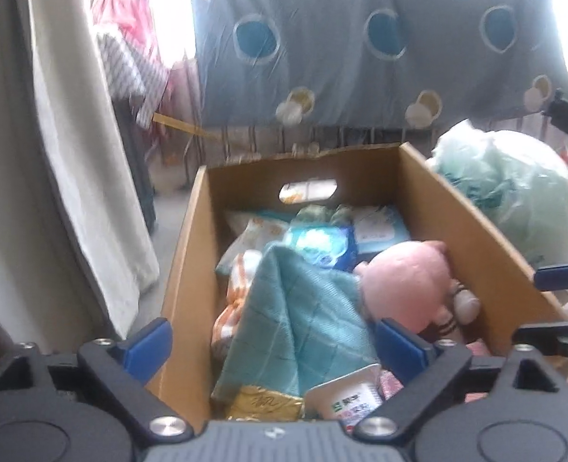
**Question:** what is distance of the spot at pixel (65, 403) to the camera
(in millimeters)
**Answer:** 58 mm.

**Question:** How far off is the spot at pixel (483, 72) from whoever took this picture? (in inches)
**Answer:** 51.3 in.

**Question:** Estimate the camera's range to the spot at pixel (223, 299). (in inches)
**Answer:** 14.1 in.

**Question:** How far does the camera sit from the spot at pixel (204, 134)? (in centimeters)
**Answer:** 191.6 cm.

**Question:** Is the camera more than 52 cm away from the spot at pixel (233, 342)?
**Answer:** No.

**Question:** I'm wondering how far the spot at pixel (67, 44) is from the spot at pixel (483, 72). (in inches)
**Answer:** 62.5 in.

